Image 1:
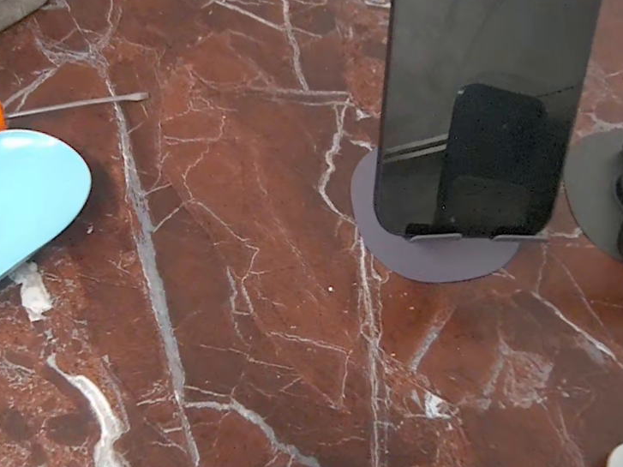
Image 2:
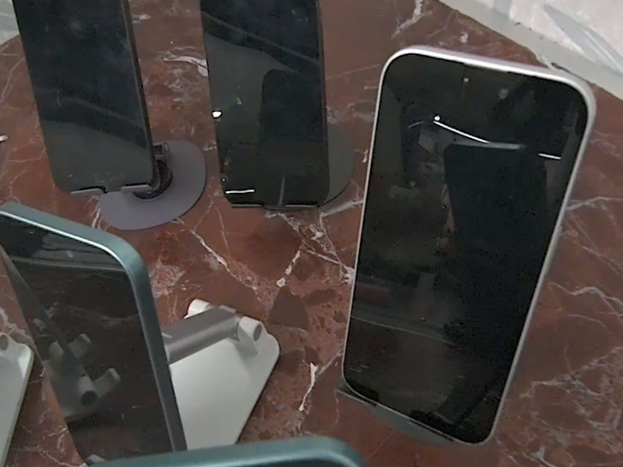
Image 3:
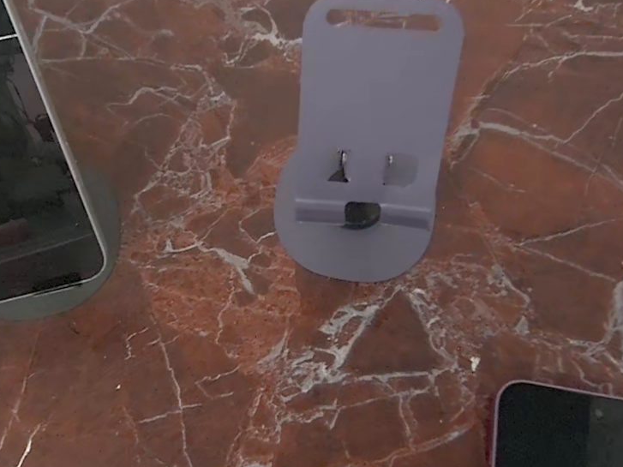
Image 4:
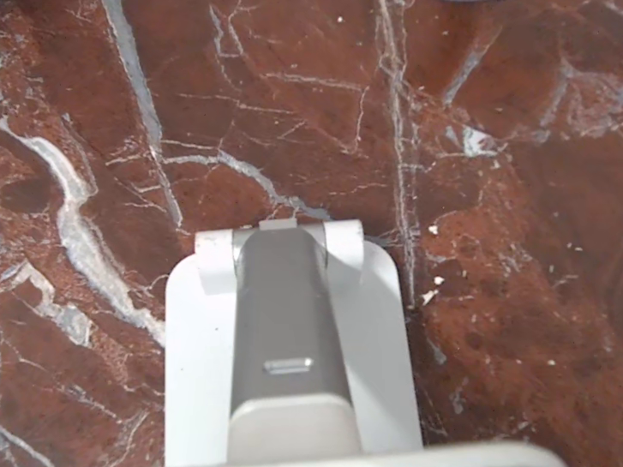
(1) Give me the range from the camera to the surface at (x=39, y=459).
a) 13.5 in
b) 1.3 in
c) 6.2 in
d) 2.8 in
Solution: c) 6.2 in
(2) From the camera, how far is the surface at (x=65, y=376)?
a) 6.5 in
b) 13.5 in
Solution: a) 6.5 in
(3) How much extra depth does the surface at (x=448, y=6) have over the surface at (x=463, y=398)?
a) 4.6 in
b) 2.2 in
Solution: b) 2.2 in
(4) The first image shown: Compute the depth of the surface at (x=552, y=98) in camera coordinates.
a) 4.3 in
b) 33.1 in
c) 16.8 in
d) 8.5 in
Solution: d) 8.5 in
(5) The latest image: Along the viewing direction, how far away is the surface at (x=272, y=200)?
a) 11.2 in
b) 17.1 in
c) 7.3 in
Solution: c) 7.3 in
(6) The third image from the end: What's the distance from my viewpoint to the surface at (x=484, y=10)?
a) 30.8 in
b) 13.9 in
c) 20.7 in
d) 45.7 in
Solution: c) 20.7 in
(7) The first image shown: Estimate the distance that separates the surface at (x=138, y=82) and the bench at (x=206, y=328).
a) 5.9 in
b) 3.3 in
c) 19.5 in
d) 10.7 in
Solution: a) 5.9 in
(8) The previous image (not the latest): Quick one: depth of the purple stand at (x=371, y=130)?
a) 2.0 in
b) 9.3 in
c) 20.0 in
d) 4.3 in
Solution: b) 9.3 in
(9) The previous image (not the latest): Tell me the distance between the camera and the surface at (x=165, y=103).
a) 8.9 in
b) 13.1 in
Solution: b) 13.1 in
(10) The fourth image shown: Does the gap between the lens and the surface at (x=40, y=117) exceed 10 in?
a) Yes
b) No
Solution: b) No
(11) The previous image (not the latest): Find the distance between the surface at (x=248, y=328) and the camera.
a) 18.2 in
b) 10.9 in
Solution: b) 10.9 in
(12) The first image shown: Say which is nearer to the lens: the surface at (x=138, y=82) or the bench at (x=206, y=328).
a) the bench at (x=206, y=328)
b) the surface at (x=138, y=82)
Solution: a) the bench at (x=206, y=328)
